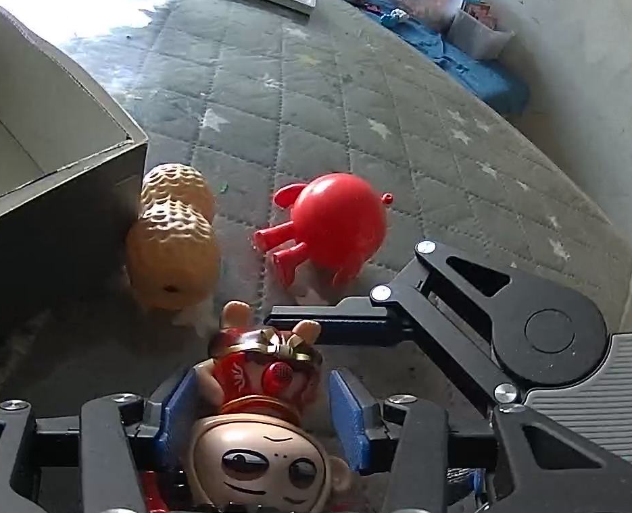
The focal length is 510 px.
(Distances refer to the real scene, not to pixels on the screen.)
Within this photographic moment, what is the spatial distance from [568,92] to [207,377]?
78.43 inches

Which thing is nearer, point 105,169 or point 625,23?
point 105,169

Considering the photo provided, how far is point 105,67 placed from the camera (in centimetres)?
32.4

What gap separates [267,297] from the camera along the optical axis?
0.798 feet

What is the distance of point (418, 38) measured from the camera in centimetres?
158.9

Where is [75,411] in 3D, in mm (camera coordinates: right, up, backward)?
(-90, -59, -169)

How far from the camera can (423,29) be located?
1678mm

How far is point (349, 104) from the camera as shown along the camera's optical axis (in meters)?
0.41

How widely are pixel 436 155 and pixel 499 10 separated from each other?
1.75 metres

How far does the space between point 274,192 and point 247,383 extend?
16.3 centimetres

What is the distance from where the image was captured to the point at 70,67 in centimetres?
19.3

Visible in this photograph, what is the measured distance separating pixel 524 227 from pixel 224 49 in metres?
0.29

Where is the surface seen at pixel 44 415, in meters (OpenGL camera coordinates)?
(-0.100, -0.060, -0.162)

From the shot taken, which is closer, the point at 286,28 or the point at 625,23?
the point at 286,28

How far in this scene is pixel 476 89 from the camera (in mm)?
1484

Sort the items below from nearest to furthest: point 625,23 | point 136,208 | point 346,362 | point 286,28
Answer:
1. point 136,208
2. point 346,362
3. point 286,28
4. point 625,23

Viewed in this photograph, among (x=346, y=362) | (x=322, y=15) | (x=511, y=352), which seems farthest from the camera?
(x=322, y=15)

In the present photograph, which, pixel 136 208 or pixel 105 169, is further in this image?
pixel 136 208

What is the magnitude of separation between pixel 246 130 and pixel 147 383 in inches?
7.75

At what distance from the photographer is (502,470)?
79 millimetres

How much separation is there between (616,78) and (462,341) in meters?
1.91

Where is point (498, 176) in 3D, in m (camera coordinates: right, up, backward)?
(0.166, 0.072, -0.434)

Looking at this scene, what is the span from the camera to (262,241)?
24.8cm
